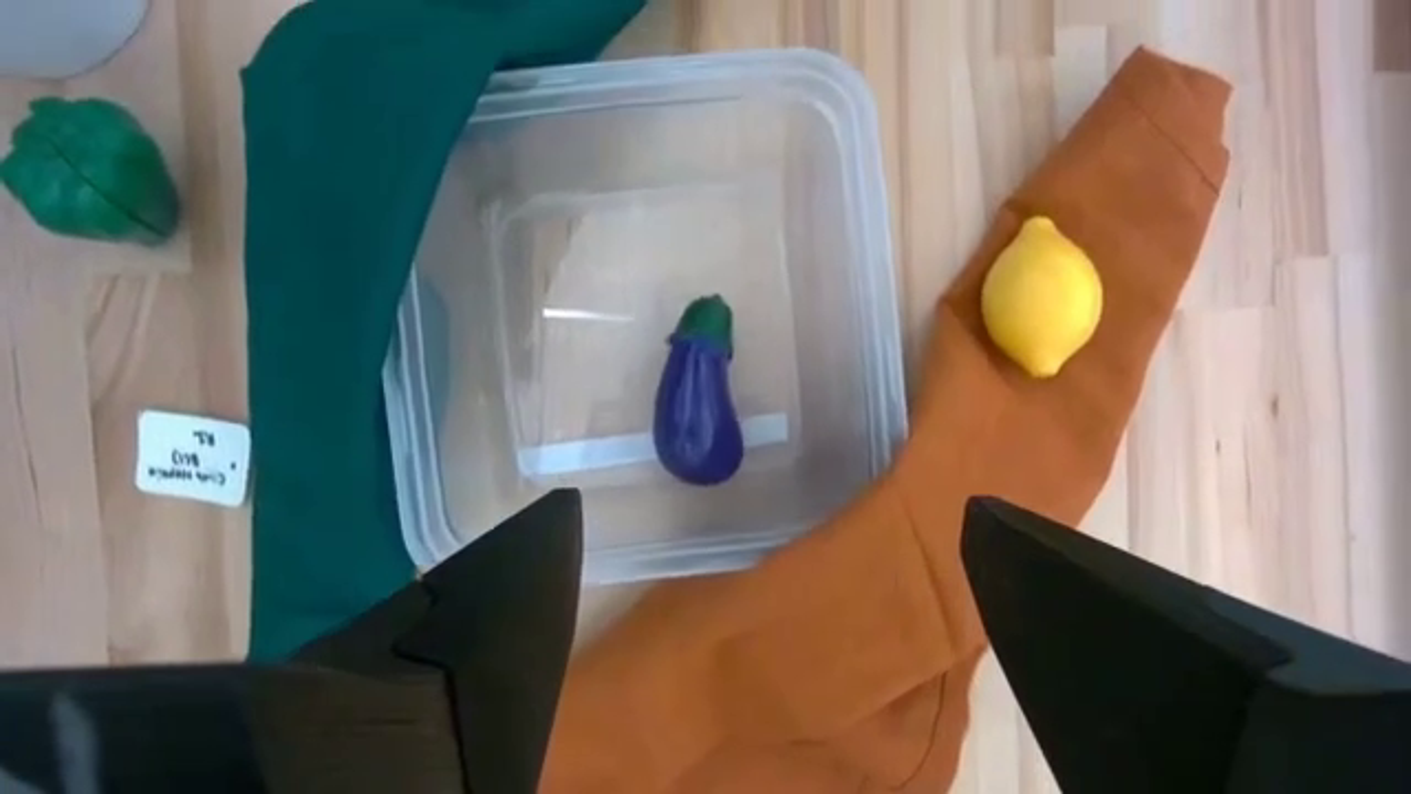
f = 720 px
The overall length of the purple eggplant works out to 69 millimetres.
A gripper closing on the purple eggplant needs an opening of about 30 millimetres.
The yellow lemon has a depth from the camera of 273 millimetres.
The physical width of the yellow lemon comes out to 46 millimetres.
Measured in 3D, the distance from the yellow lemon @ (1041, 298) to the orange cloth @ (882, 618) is 136 millimetres.
